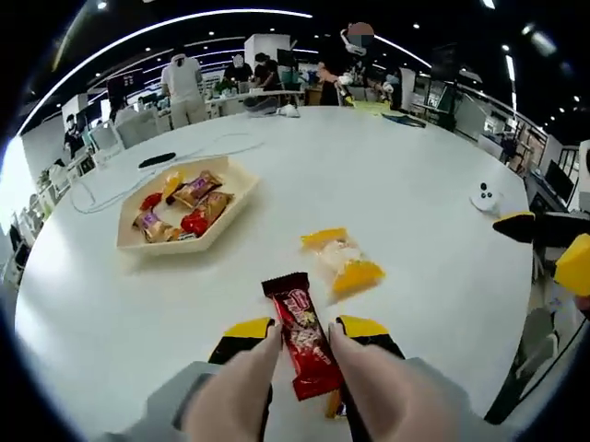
Given the white table near column 387, row 175 and the red snack bar near column 303, row 336, return the one closer to the camera. Answer: the red snack bar
Give me the depth of point column 270, row 240. Answer: ~19.8 centimetres
what is distance between the red snack bar near column 303, row 336 and the white table near column 387, row 175 Answer: ~30.3 centimetres
camera to point column 283, row 93 distance pls Answer: ~260.4 centimetres
What's the front-to-back distance from point column 269, row 332 to point column 153, row 157, relative to the camera? Answer: ~34.7 centimetres
Which has more distance from the camera: point column 324, row 81 or point column 411, row 292? Answer: point column 324, row 81
